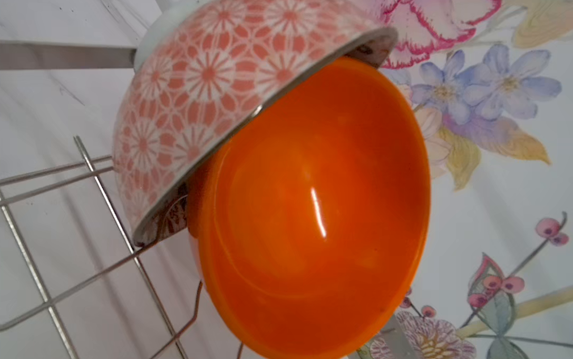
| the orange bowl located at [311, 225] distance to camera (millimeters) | 160 |
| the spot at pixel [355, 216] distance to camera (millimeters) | 163 |
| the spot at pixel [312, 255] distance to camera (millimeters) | 158 |
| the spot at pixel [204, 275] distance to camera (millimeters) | 109 |
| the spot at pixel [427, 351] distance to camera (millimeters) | 342 |
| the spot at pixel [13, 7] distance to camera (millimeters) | 184 |
